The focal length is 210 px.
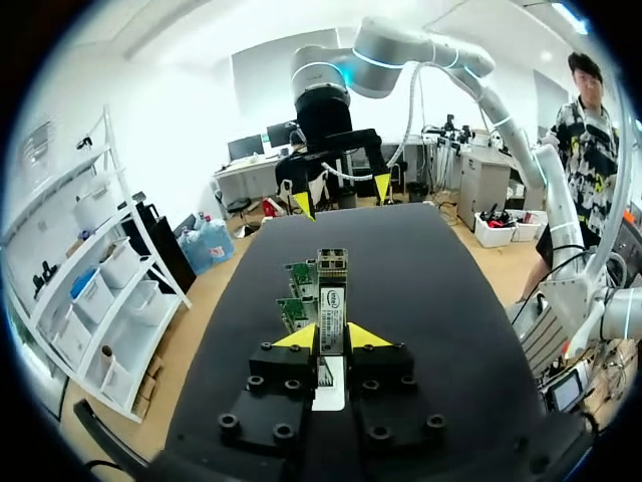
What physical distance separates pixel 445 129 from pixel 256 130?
2629 mm

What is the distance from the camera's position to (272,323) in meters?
0.420

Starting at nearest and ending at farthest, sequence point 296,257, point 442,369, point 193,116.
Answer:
point 442,369, point 296,257, point 193,116

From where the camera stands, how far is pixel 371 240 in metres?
0.623

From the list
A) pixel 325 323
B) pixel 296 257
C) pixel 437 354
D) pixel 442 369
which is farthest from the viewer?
pixel 296 257

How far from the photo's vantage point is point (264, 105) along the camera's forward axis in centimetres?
251.2

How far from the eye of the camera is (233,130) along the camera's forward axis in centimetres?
272.2

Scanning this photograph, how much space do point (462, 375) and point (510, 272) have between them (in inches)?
62.85

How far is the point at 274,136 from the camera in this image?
2589mm

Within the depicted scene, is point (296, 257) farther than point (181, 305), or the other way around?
point (181, 305)

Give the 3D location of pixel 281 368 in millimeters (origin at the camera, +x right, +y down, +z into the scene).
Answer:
(-20, 50, 74)

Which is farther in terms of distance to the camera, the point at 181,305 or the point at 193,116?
the point at 193,116

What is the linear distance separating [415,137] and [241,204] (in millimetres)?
2350

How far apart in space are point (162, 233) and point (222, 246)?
0.659 metres

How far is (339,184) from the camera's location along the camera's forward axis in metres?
2.490

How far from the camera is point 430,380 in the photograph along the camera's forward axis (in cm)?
26.8

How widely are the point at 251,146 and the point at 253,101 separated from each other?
2.352 feet

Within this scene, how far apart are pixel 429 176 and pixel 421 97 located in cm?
115.3

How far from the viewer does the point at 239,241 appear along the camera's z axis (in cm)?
226.2

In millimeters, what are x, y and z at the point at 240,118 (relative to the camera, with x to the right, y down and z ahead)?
(-1402, -1956, 2622)

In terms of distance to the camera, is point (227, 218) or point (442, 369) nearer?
point (442, 369)

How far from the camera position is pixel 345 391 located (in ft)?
0.919

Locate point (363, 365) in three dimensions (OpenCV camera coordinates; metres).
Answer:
(0.013, 0.049, 0.076)
